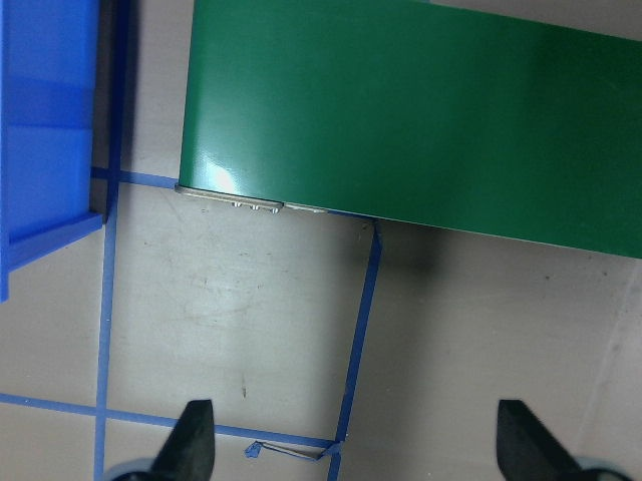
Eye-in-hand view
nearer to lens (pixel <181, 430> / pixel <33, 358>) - Pixel <181, 430>.
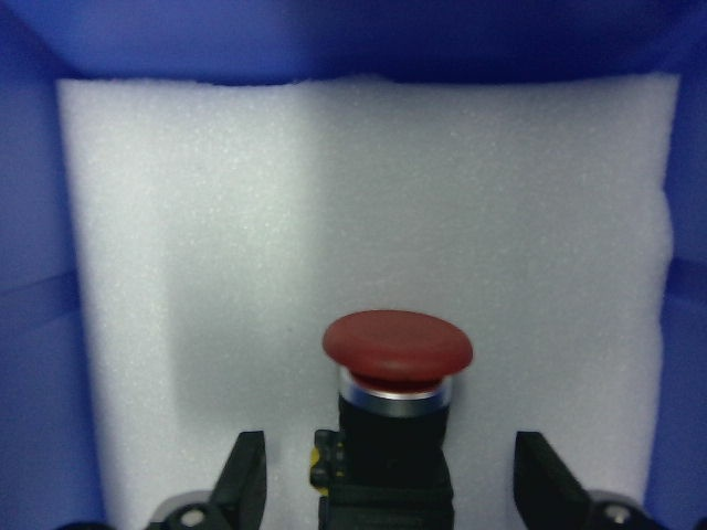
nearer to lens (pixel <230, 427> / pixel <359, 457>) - Pixel <359, 457>.
